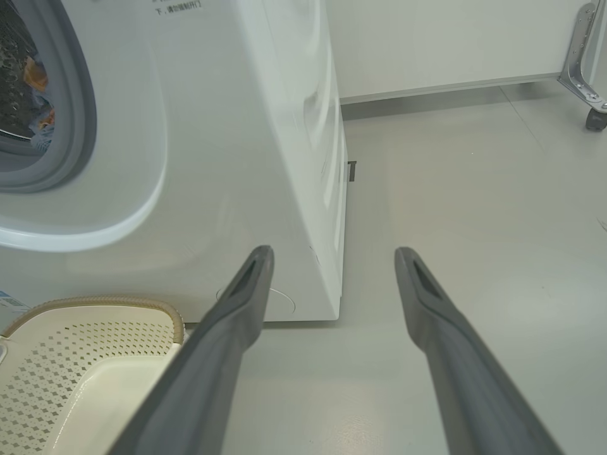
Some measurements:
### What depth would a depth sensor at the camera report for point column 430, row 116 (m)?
0.894 metres

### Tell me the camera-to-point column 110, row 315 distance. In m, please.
0.456 metres

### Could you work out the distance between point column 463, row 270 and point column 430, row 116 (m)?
0.559 metres

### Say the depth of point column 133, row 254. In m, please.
0.389 metres

